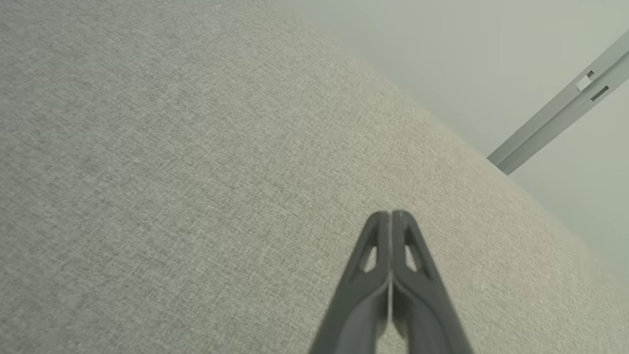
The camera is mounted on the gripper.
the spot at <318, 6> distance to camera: 688 millimeters
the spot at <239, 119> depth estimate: 237 millimeters
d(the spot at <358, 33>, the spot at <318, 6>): 81 millimeters
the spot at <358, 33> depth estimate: 692 millimeters
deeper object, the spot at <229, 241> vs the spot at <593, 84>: The spot at <593, 84>
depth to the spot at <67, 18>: 228 millimeters
